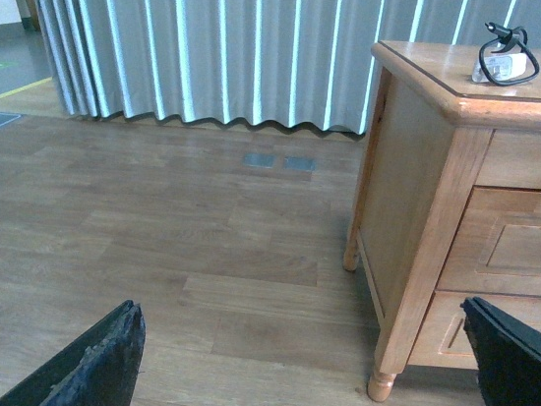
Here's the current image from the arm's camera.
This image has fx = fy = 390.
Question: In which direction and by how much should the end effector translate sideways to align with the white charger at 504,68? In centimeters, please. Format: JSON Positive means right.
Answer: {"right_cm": 24.5}

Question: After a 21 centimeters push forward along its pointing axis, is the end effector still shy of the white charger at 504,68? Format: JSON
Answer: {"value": true}

